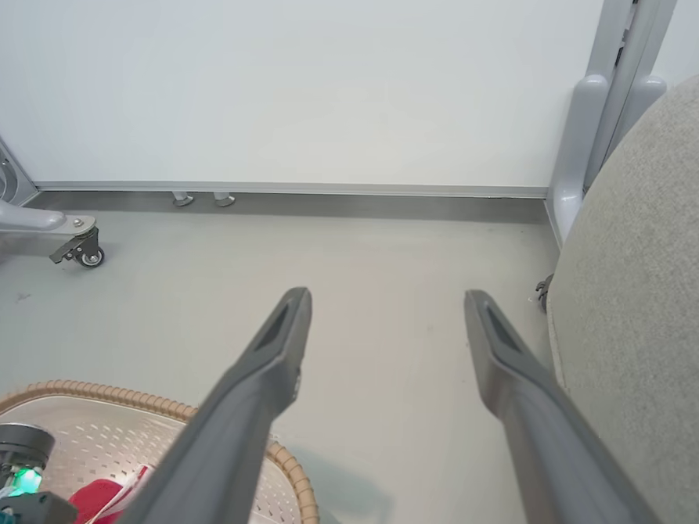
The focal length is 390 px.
Operator: Tell me the distance from the viewpoint to the surface at [66, 346]. (Unit: mm) Reply in plain English.
Robot: The surface at [66, 346] has a depth from the camera of 542mm.
Operator: Looking at this photo, what's the depth of the surface at [188, 85]? (Unit: mm) Reply in plain English.
Robot: The range from the camera to the surface at [188, 85] is 561mm.
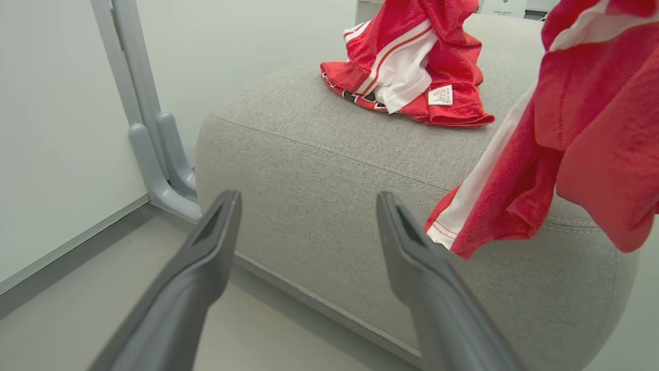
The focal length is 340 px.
Operator: Tell me the distance from the viewpoint to the white label at [441, 95]. (Unit: mm) Reply in plain English.
Robot: The white label at [441, 95] has a depth from the camera of 383mm.
Operator: Looking at this photo, what's the depth of the surface at [537, 287]? (Unit: mm) Reply in plain English.
Robot: The range from the camera to the surface at [537, 287] is 314mm.
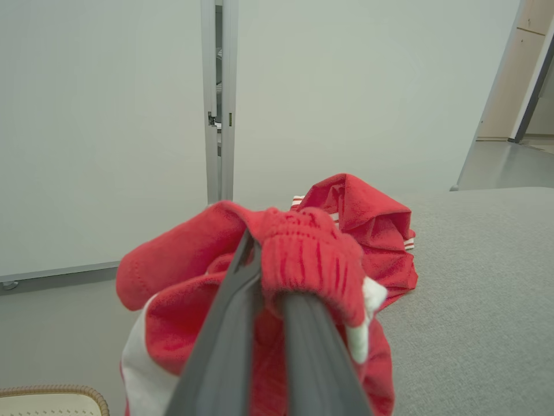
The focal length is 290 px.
Operator: Tell me the distance from the viewpoint to the doorway at [552, 74]. (Unit: mm) Reply in plain English.
Robot: The doorway at [552, 74] has a depth from the camera of 3022mm.
Operator: Looking at this photo, what's the depth of the surface at [407, 130]? (Unit: mm) Reply in plain English.
Robot: The range from the camera to the surface at [407, 130] is 966mm.
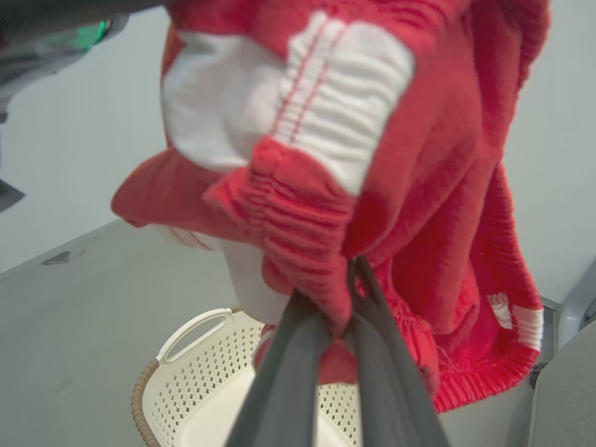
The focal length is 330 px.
Operator: Tell me the distance from the viewpoint to the basket at [197, 362]. (Unit: mm) Reply in plain English.
Robot: The basket at [197, 362] has a depth from the camera of 489mm.
Operator: Looking at this photo, what's the depth of the surface at [530, 162]? (Unit: mm) Reply in plain English.
Robot: The range from the camera to the surface at [530, 162] is 582mm.
